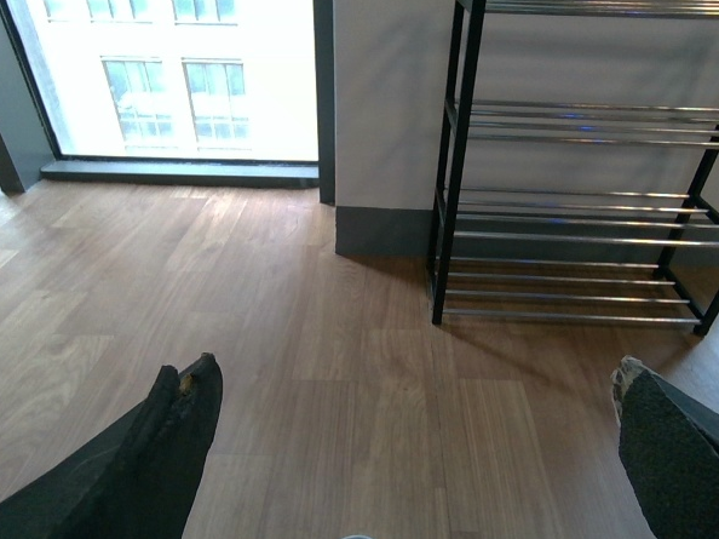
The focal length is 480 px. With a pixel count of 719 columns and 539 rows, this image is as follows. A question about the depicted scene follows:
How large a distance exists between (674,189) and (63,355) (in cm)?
117.3

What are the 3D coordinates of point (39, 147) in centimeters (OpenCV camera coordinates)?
(-95.3, -36.4, 144.6)

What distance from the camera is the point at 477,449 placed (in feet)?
2.17

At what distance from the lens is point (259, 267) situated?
1.05m

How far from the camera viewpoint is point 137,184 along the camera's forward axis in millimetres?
1444

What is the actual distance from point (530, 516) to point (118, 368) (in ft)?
2.14

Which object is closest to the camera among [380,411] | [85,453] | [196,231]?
[85,453]

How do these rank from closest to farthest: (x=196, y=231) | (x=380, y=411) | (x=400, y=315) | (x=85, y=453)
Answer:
(x=85, y=453) → (x=380, y=411) → (x=400, y=315) → (x=196, y=231)

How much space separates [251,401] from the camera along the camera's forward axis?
731mm

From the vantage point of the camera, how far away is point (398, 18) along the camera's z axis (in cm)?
79.0

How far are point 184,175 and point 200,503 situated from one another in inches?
41.80

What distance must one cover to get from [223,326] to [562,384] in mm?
584

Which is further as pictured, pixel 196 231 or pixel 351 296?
pixel 196 231

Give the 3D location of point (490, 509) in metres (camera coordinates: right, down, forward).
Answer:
(0.164, 0.298, 0.594)

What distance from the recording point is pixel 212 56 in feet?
4.58

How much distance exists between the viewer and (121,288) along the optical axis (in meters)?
0.98

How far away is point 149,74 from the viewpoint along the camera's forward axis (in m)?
1.43

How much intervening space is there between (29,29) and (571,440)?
166.6 centimetres

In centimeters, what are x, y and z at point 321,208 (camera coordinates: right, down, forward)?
(-10.2, -16.3, 130.3)

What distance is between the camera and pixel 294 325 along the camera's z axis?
873mm

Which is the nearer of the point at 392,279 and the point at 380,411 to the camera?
the point at 380,411

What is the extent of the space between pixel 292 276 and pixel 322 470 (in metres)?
0.46
